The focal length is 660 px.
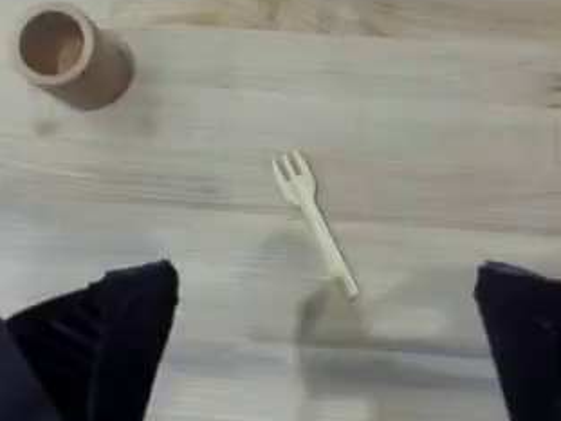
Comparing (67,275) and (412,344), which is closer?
(412,344)

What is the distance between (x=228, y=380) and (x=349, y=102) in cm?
21.6

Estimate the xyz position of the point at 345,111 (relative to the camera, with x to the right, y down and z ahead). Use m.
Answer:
(0.047, -0.072, 0.477)

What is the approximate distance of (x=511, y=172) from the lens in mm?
457

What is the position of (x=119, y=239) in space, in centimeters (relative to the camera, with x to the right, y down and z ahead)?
(-11.5, 2.1, 48.4)

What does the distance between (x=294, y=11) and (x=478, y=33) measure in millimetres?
135

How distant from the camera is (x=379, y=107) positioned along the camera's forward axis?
18.67 inches

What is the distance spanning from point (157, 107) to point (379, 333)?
0.229m

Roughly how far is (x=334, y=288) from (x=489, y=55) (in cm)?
20.1

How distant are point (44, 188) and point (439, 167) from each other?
0.287 m

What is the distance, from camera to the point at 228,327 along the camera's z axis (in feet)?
1.531

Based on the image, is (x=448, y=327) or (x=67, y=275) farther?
(x=67, y=275)

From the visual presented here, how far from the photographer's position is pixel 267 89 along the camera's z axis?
19.11 inches

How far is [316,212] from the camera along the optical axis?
1.523 ft

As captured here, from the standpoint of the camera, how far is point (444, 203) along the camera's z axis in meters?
0.460

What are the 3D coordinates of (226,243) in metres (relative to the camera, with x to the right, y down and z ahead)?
(-0.038, 0.023, 0.475)

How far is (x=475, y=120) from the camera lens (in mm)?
465

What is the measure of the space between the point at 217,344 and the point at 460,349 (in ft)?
0.558

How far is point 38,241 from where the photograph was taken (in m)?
0.491

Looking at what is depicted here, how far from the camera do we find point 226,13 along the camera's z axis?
1.629 feet
